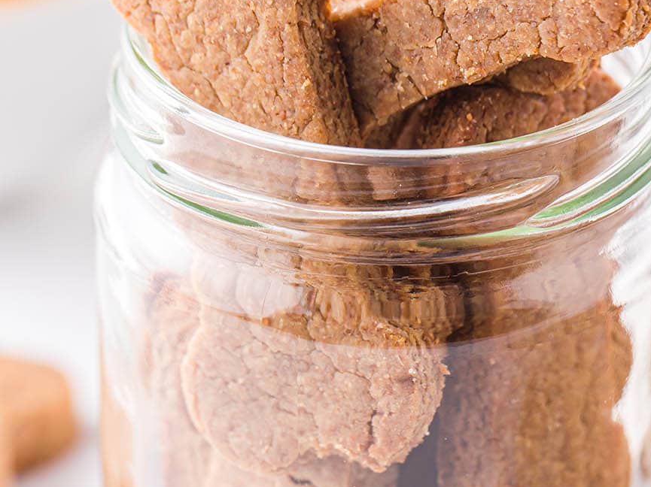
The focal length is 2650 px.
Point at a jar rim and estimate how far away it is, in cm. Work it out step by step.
Pixel: (386, 155)
Endpoints: (162, 110), (646, 94)
Size in pixels = sqrt((646 - 162)**2 + (110 - 94)**2) = 484 px
True size ~ 6.8 cm
Distance from the camera = focal length * true size / size in pixels = 2650 * 6.8 / 484 = 37.2 cm
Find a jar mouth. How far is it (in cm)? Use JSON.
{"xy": [403, 177], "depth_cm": 36.4}
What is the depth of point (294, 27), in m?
0.362
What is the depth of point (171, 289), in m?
0.394
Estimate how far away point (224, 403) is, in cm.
37.9
